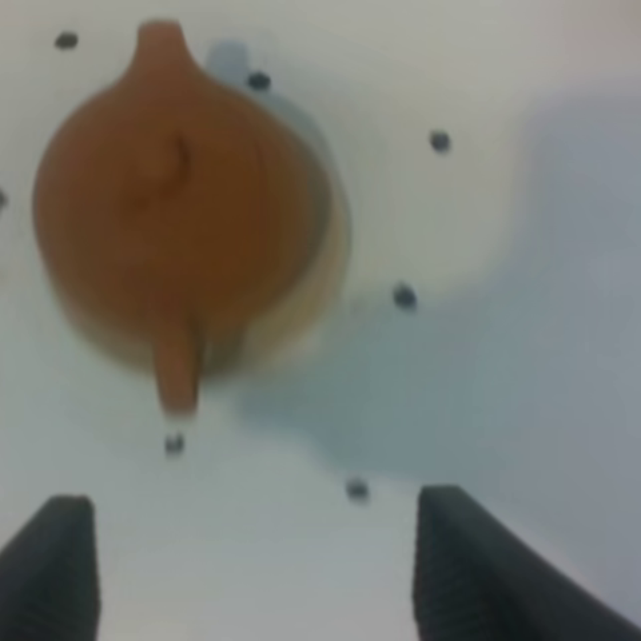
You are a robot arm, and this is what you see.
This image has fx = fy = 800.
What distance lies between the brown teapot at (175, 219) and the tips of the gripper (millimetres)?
125

